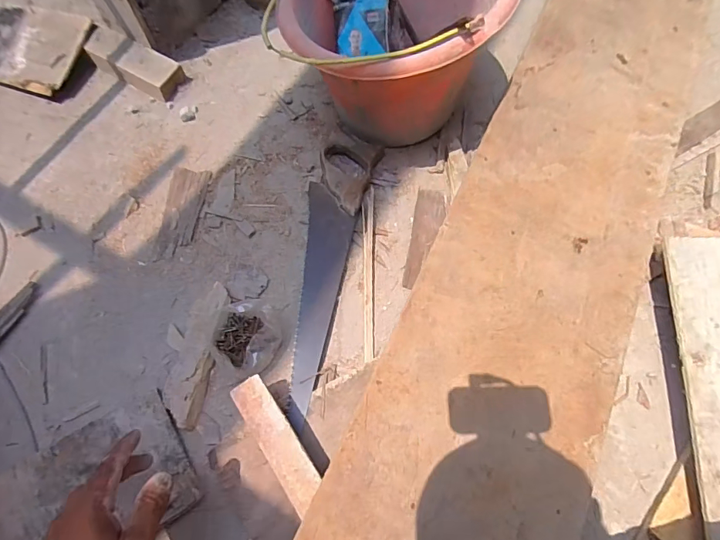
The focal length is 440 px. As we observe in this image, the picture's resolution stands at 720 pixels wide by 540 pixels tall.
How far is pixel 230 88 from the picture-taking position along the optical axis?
74.1 centimetres

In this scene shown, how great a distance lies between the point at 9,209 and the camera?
62.8 cm

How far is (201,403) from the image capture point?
52.4 cm

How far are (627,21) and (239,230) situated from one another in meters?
0.706

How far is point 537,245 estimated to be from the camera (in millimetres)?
560

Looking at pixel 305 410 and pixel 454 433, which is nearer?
pixel 454 433

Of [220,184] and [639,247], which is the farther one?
[220,184]

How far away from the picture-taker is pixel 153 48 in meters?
0.720

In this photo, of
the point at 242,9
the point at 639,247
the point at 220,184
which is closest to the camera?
the point at 639,247

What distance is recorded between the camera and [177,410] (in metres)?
0.509

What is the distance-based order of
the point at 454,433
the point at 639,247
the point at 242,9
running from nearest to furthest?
1. the point at 454,433
2. the point at 639,247
3. the point at 242,9

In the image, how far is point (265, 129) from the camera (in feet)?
2.316

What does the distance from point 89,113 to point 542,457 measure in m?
0.822

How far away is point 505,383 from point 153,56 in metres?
0.718

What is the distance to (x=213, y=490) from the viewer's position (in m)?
0.488

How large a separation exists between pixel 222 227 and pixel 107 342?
0.711 ft

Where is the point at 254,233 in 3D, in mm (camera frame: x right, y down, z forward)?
(-153, -52, 624)

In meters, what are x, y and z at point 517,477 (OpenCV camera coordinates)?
(0.160, 0.212, 0.446)

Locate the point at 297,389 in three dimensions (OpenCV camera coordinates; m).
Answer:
(-0.077, 0.146, 0.521)

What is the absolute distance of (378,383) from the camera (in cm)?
46.9

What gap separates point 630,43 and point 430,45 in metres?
0.427

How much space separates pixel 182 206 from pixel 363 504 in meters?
0.471
